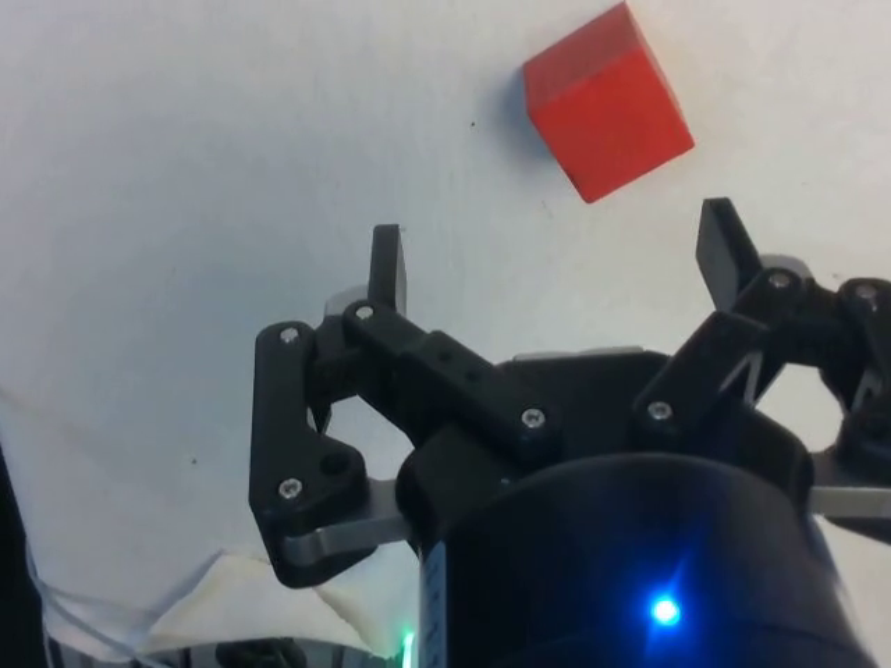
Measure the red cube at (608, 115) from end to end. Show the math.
Actual size ≈ 6.6 cm
Edges: (566, 38), (641, 175)
Apparent size = √((641 − 566)² + (175 − 38)²) = 156 px
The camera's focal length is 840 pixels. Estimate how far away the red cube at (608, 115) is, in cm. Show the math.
Distance from the camera = focal length × actual size ÷ apparent size = 840 × 6.6 ÷ 156 = 35.5 cm
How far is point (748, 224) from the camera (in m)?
0.41
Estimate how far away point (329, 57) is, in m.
0.37
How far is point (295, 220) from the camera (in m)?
0.43
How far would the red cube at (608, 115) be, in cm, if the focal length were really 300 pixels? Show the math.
Distance from the camera = focal length × actual size ÷ apparent size = 300 × 6.6 ÷ 156 = 12.7 cm
